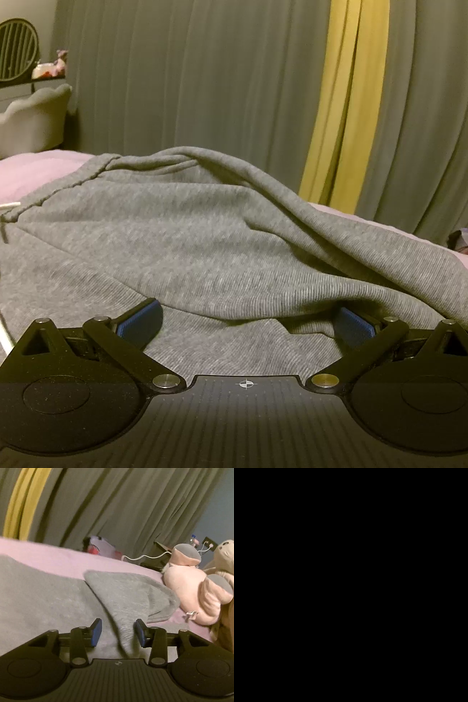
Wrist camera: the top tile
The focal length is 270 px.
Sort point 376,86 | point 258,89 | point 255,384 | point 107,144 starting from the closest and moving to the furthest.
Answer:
point 255,384
point 376,86
point 258,89
point 107,144

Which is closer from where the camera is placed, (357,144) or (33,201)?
(33,201)

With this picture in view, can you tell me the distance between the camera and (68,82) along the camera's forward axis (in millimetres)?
1139

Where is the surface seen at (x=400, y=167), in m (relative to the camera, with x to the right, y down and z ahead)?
(0.623, -0.256, 0.852)

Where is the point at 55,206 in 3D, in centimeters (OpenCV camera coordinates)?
(-15.8, -2.4, 20.0)

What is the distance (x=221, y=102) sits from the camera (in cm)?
96.4

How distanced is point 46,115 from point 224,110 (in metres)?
0.832

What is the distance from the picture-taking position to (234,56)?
86.2cm

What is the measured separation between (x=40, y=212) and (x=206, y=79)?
0.950 m

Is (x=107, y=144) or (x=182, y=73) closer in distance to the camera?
(x=182, y=73)

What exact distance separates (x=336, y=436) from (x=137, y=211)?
0.194 m

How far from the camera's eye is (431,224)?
35.38 inches

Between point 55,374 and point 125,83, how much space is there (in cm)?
131.8

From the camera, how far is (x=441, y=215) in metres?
0.870

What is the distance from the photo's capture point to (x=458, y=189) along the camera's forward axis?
80.0cm

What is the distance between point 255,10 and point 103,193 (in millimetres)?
982

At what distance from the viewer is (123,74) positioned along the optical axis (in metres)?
1.024

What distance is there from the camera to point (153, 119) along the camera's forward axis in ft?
3.540

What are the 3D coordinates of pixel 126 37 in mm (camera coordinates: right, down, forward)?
(-513, -923, 934)

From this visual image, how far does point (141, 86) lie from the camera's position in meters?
1.025

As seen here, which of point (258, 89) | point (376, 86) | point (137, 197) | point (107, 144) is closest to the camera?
point (137, 197)

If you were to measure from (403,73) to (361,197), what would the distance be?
510 mm

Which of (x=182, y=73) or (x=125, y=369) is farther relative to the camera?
(x=182, y=73)
